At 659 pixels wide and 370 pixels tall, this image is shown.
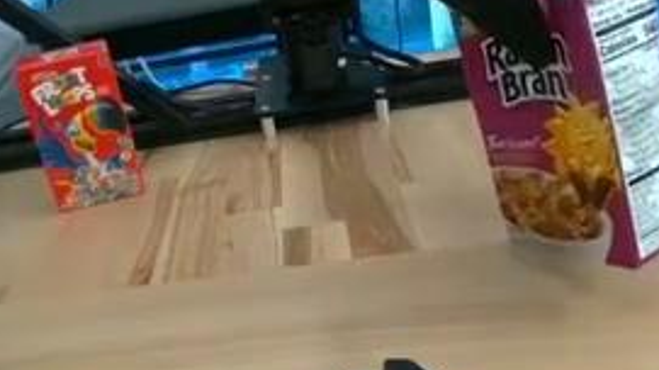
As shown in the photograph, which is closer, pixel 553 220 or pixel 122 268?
pixel 553 220

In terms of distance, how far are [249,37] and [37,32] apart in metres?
0.40

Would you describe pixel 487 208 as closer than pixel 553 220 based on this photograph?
No

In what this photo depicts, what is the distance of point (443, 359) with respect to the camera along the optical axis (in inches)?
12.53

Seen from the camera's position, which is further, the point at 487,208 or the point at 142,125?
the point at 142,125

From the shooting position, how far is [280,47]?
2.536ft

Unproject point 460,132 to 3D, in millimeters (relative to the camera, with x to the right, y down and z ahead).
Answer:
(110, -43, 678)

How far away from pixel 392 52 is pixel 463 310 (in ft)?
1.70

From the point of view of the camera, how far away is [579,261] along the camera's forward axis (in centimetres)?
37.3

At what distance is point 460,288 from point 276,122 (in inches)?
16.31

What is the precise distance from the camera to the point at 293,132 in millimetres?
737

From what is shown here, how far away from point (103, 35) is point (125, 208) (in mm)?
501

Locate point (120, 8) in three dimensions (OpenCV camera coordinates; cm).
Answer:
(-28.7, -23.9, 110.1)

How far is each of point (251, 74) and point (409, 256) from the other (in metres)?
0.52

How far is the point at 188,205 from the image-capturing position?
61.9 centimetres

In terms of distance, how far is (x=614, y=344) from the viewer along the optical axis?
312 millimetres

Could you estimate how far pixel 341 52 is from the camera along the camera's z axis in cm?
75.6

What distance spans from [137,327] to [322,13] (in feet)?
1.43

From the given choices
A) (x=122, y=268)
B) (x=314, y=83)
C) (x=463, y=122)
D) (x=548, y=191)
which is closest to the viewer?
(x=548, y=191)

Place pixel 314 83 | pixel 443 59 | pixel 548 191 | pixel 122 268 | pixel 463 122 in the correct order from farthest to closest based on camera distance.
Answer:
pixel 443 59 > pixel 314 83 > pixel 463 122 > pixel 122 268 > pixel 548 191

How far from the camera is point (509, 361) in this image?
1.020 ft

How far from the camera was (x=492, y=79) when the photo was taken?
34.1 cm

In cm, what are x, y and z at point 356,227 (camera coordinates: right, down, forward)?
(1.8, 3.0, 54.4)
